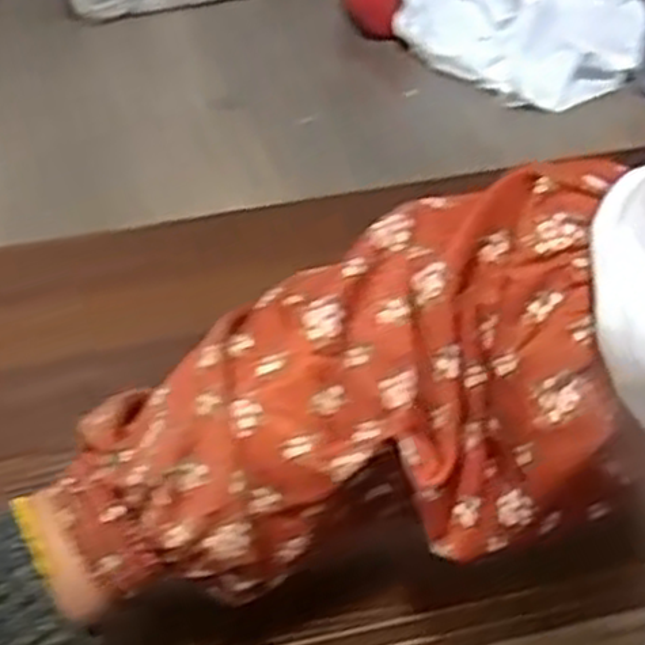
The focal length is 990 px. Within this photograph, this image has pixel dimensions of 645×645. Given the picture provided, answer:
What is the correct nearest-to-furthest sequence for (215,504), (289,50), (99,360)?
(215,504), (99,360), (289,50)

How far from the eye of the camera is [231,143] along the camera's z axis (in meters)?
0.83

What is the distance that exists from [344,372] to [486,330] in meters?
0.05

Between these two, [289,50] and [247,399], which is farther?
[289,50]

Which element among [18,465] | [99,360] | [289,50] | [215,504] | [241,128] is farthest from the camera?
[289,50]

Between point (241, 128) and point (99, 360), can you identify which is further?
point (241, 128)

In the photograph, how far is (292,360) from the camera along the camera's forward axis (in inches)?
14.01

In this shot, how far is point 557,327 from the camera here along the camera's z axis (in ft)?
1.01

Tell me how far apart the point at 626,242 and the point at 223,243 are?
40.4 centimetres

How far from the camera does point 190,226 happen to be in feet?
2.22

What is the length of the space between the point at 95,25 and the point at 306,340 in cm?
77.9

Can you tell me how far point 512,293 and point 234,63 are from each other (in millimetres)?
831

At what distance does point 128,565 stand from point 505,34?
69.6cm

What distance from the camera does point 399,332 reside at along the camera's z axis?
1.192 feet

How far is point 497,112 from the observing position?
34.22 inches

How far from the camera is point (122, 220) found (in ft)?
2.56

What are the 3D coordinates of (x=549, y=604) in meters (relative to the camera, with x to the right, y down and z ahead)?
(0.101, 0.127, 0.454)

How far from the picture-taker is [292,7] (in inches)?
43.48

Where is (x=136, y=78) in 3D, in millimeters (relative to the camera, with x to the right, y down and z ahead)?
(-200, -263, 1051)

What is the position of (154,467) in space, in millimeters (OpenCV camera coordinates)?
(-59, 51, 341)

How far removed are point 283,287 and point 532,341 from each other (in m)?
0.12

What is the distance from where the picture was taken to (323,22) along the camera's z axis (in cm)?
111.7

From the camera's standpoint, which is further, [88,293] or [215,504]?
[88,293]
